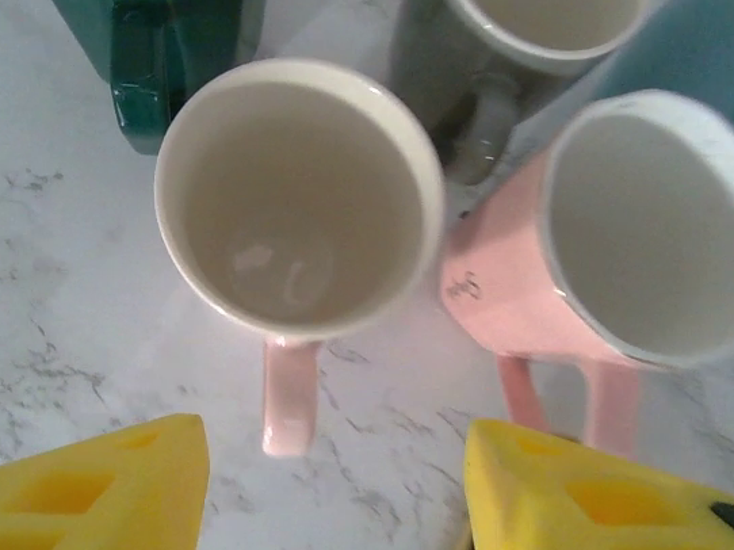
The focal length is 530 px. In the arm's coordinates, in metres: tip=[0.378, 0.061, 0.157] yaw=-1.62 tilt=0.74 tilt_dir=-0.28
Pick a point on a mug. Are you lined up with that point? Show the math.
Mug: at (615, 258)
Spot straight below the gripper: (296, 423)
Error right in the picture: about 0.106 m
Error up in the picture: about 0.054 m
Picture right, in the arm's axes = (cos(yaw), sin(yaw)) = (cos(-1.62), sin(-1.62)) = (-0.049, -0.999)
Picture up, in the arm's axes = (-sin(yaw), cos(yaw)) = (0.999, -0.049)
Move = error right * picture right + error up * picture up = 0.106 * (-0.049, -0.999) + 0.054 * (0.999, -0.049) = (0.049, -0.109) m
Target = tip + move = (0.378, 0.061) + (0.049, -0.109) = (0.427, -0.048) m
Distance to move = sqrt(0.049^2 + (-0.109)^2) = 0.120 m
Lined up (within 0.02 m)? 0.120 >= 0.02, so no
